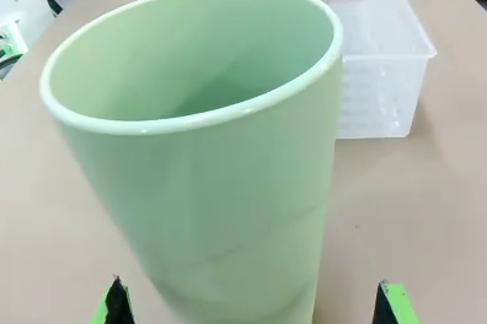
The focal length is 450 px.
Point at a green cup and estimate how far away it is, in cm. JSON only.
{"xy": [193, 98], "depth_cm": 16.7}
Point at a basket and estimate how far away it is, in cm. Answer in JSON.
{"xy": [385, 64], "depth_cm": 26.9}
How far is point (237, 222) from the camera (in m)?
0.114
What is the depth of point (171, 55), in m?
0.157
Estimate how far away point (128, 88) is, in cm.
15.2
